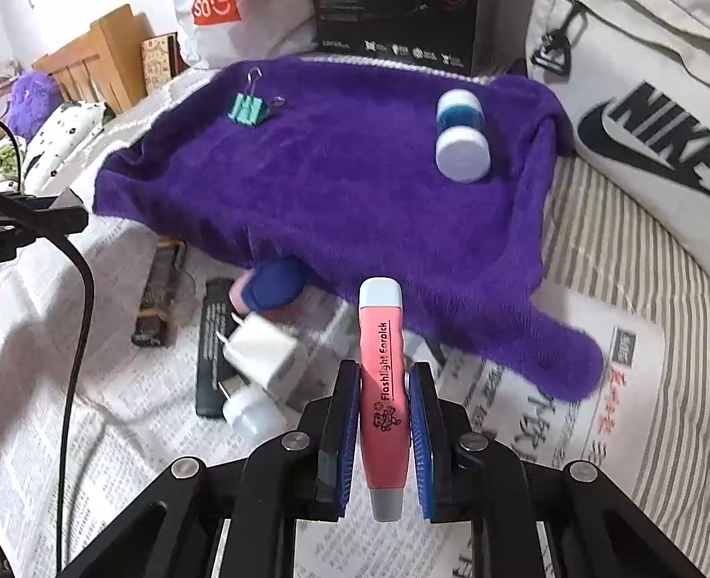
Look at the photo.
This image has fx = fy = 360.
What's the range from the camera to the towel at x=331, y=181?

0.241 meters

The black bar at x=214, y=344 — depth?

0.174 meters

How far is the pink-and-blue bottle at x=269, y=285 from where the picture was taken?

0.168 meters

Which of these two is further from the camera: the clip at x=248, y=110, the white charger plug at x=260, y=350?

the clip

